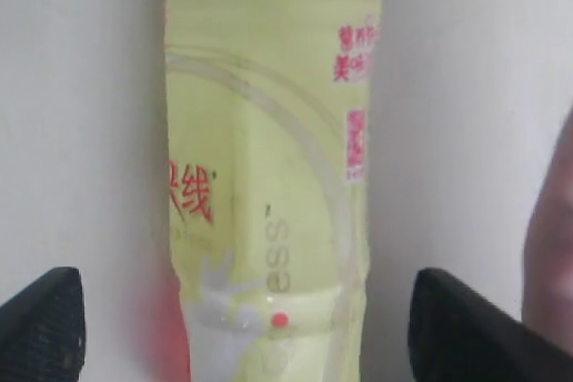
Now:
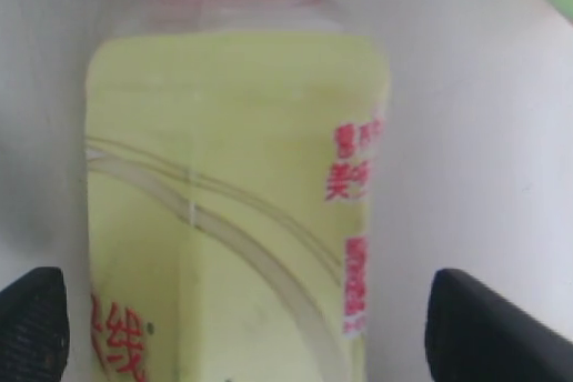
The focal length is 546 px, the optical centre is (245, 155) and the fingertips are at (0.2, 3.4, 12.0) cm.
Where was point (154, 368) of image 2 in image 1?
[217, 202]
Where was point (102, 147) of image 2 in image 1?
[177, 51]
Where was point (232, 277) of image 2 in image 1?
[269, 133]
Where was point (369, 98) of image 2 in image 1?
[363, 8]
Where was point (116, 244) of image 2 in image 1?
[187, 122]
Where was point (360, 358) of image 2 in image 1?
[358, 198]
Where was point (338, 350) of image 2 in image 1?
[342, 190]
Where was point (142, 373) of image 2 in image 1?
[208, 208]
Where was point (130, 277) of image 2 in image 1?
[199, 141]
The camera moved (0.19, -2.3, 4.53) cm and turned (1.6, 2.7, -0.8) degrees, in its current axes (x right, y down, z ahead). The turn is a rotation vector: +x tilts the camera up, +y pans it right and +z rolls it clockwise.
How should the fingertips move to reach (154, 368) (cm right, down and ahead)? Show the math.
Match in image 1: (217, 202)
Lens distortion: small
Corrected for the turn = (217, 202) rotated by (-1.6, -2.7, 0.8) degrees = (190, 217)
Shift in y = 217 − 368 = -151 px
Pixels from centre = 217 − 155 = 62 px
Depth = (focal length × move down − pixels from centre × move ahead) ÷ shift = (546 × (-2.3) − 62 × 4.53) ÷ (-151) = (-1255.8 − 280.86) ÷ (-151) = -1536.66 ÷ (-151) = 10.2 cm
Right of the camera = (x − centre x) × depth ÷ focal length = (154 − 245) × 10.2 ÷ 546 = -1.7 cm
Down from the camera = (y − centre y) × depth ÷ focal length = (368 − 155) × 10.2 ÷ 546 = 4.0 cm
Offset = (right, down, depth) − fingertips = (-1.7, 4.0, 10.2) − (0.2, 3.4, 12.0) = (-1.9, 0.6, -1.8) cm
Would closing now pinch that exact spot? yes
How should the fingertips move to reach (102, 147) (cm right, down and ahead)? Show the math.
Match in image 1: (177, 51)
Lens distortion: small
Corrected for the turn = (177, 51) rotated by (-1.6, -2.7, 0.8) degrees = (152, 65)
Shift in y = 65 − 147 = -82 px
Pixels from centre = 65 − 155 = -90 px
Depth = (focal length × move down − pixels from centre × move ahead) ÷ shift = (546 × (-2.3) − (-90) × 4.53) ÷ (-82) = (-1255.8 − (-407.7)) ÷ (-82) = -848.1 ÷ (-82) = 10.3 cm
Right of the camera = (x − centre x) × depth ÷ focal length = (102 − 245) × 10.3 ÷ 546 = -2.7 cm
Down from the camera = (y − centre y) × depth ÷ focal length = (147 − 155) × 10.3 ÷ 546 = -0.2 cm
Offset = (right, down, depth) − fingertips = (-2.7, -0.2, 10.3) − (0.2, 3.4, 12.0) = (-2.9, -3.6, -1.7) cm
Would closing now pinch that exact spot? no
